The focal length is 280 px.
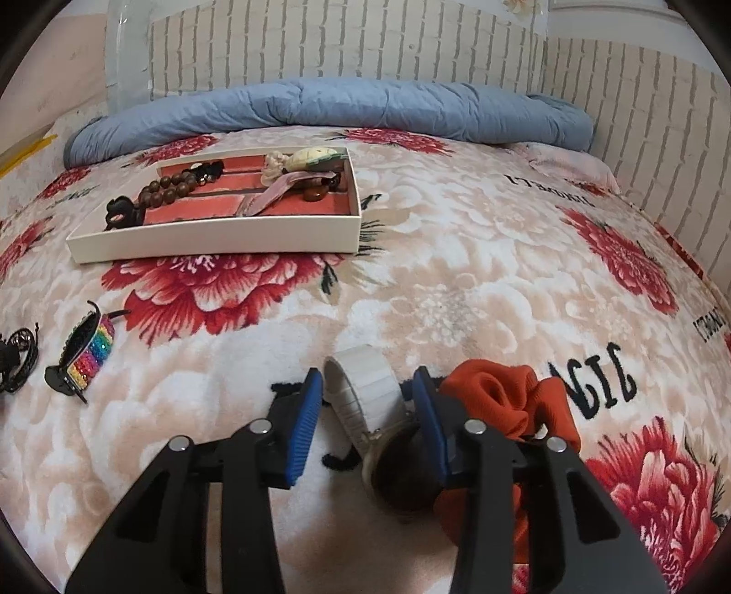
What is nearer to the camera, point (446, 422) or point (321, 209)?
point (446, 422)

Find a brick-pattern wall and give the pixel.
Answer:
[365,41]

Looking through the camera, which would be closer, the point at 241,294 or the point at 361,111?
the point at 241,294

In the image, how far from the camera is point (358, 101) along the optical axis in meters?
0.64

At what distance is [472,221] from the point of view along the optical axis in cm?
29.6

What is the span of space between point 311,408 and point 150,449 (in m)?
0.10

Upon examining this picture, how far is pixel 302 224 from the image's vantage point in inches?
8.17

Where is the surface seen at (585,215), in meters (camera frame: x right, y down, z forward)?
(0.433, -0.166, 0.414)

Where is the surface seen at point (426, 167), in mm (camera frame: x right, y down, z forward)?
(98, -216, 419)

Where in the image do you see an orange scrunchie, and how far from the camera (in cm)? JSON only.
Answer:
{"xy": [507, 402], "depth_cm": 9.0}

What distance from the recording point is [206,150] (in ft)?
1.63

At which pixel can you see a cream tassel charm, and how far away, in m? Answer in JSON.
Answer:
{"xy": [301, 162], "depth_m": 0.281}

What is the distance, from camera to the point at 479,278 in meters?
0.22

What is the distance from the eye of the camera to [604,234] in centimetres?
36.5

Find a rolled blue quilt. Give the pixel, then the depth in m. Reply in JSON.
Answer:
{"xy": [343, 105], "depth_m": 0.636}

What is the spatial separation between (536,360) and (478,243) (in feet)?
0.46

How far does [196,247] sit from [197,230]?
1.9 cm

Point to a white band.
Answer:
(370, 389)

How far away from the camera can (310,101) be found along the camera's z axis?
62.5cm

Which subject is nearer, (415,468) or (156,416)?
(415,468)

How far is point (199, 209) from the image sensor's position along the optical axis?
27.1 centimetres

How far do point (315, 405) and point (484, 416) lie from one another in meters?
0.06

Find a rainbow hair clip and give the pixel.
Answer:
[87,354]
